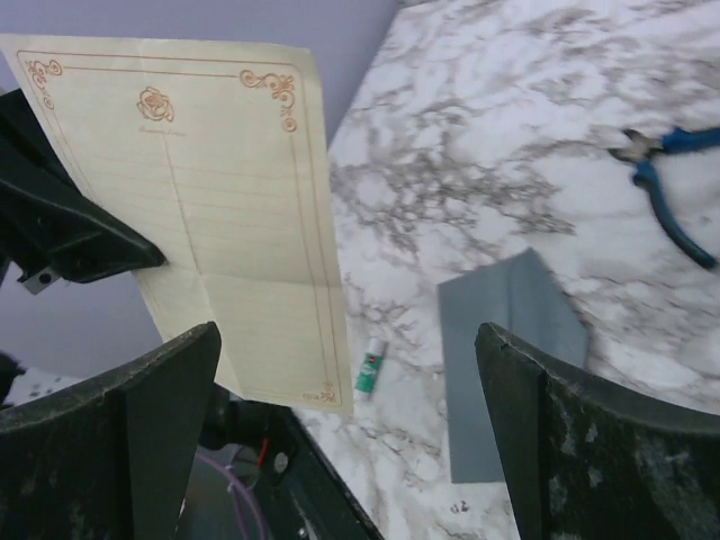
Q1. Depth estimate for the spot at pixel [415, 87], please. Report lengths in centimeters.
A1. 72.0 cm

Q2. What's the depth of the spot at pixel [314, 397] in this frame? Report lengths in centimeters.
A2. 25.3 cm

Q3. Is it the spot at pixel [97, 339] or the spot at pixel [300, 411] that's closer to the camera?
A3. the spot at pixel [300, 411]

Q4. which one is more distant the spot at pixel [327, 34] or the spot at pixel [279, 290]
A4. the spot at pixel [327, 34]

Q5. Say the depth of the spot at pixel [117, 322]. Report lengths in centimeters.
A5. 81.3 cm

